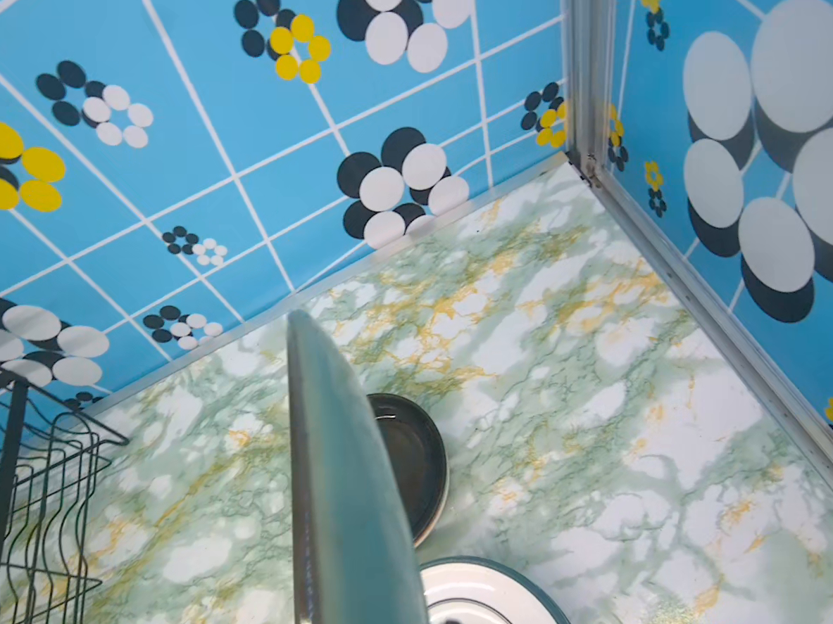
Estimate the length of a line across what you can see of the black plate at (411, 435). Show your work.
Actual size ≈ 11.7 cm
Edge pixels: (397, 395), (437, 519)
Size in the image = √((437 − 397)² + (519 − 395)²) = 130 px
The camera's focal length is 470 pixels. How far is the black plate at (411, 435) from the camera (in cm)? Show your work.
Distance = focal length × actual size ÷ size in the image = 470 × 11.7 ÷ 130 = 42.3 cm
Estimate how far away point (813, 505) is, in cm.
35.3
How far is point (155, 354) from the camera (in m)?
0.664
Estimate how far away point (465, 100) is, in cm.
52.0
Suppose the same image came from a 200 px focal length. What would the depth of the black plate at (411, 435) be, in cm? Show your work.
Distance = focal length × actual size ÷ size in the image = 200 × 11.7 ÷ 130 = 18.0 cm
